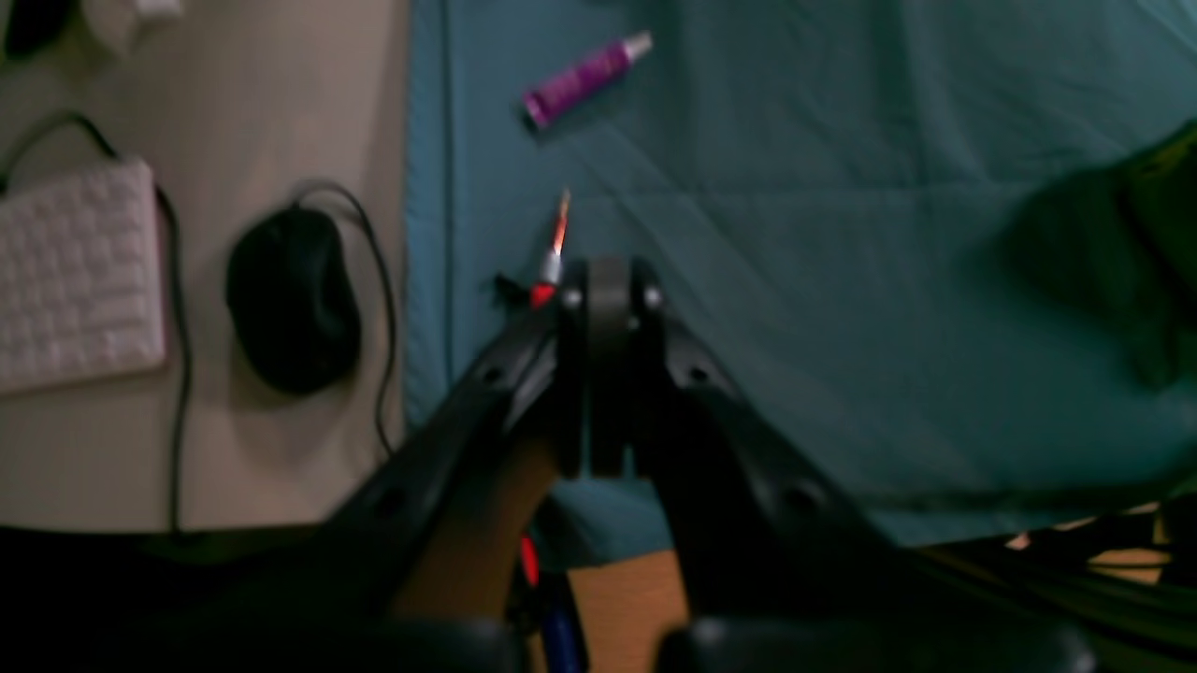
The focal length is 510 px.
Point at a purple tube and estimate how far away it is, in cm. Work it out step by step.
Pixel: (584, 79)
Opposite edges: (524, 118), (651, 40)
Span in the image = √((651 − 524)² + (118 − 40)²) = 149 px
Actual span ≈ 9.2 cm
Distance from the camera = focal length × actual span / span in the image = 510 × 9.2 / 149 = 31.5 cm
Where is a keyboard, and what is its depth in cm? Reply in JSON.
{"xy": [77, 271], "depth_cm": 29.3}
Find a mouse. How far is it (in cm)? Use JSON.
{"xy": [293, 298], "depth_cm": 26.6}
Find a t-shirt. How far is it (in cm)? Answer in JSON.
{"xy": [1123, 244], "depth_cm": 28.0}
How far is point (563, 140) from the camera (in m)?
0.311
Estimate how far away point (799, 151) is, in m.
0.301
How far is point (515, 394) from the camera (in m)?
0.082
